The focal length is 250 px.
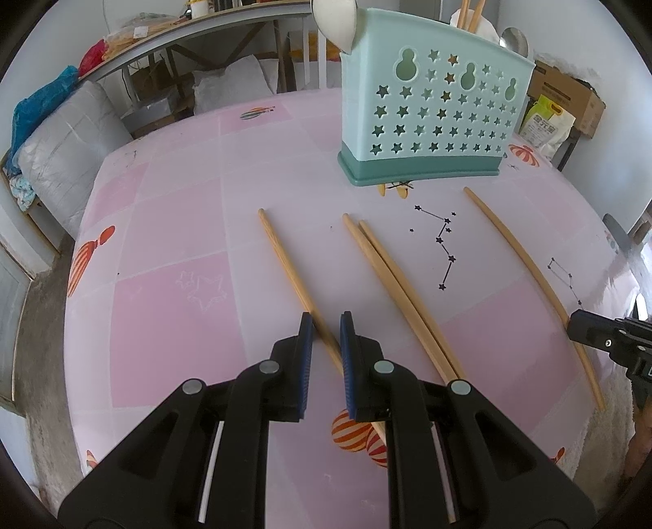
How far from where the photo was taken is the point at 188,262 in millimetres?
156

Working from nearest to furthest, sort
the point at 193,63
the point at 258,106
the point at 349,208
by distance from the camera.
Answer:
1. the point at 349,208
2. the point at 258,106
3. the point at 193,63

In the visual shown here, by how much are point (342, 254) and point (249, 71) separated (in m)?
1.463

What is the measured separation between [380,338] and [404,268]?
0.050 m

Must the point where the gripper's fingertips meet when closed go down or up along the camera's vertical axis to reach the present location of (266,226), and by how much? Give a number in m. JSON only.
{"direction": "up", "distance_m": 0.057}

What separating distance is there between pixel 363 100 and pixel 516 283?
0.562 ft

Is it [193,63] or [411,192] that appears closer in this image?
[411,192]

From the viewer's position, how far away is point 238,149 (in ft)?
0.805

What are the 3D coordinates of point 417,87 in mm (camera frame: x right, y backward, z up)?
(64, -141, 123)

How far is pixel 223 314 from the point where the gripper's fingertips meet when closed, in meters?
0.061

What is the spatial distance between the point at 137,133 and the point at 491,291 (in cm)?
140.9

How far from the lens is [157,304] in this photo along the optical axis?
0.444 feet

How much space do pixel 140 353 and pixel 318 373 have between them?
0.112m

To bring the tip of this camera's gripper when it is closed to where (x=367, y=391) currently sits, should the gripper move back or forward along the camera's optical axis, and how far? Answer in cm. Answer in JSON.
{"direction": "back", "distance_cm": 6.0}

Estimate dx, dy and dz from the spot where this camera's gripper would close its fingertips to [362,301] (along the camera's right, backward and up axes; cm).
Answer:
(2.0, -1.0, 1.0)

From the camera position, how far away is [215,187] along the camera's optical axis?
0.670ft

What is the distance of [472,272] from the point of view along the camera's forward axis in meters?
0.152

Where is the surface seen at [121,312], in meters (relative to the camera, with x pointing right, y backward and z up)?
(-0.146, -0.129, -0.038)

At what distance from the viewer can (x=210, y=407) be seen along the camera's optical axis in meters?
0.063

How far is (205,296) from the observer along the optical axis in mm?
141

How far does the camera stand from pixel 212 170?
0.727 feet

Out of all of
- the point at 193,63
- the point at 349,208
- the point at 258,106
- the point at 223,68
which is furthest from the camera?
the point at 193,63

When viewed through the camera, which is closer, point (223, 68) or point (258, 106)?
point (258, 106)

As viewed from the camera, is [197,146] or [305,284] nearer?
[305,284]

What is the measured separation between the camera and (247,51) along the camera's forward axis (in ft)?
4.105

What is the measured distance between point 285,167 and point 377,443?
0.732 ft

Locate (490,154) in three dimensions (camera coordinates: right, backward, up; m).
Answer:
(0.170, -0.206, 0.110)
